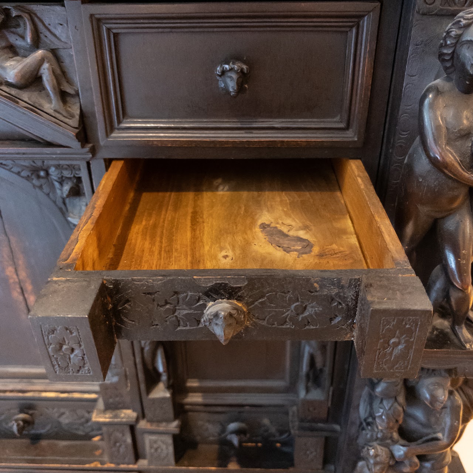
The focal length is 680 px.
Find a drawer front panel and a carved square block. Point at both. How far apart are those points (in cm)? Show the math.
Drawer front panel: at (252, 292), depth: about 61.1 cm
Carved square block: at (74, 329), depth: about 57.4 cm
Gap across the image: about 15.4 cm
Depth gap = 61.1 - 57.4 = 3.7 cm
Straight-line distance = sqrt(gap across the image^2 + depth gap^2) = sqrt(15.4^2 + 3.7^2) = 15.8 cm
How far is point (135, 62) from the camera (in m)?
0.73
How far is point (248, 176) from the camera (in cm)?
89.7
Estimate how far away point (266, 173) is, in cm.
90.5
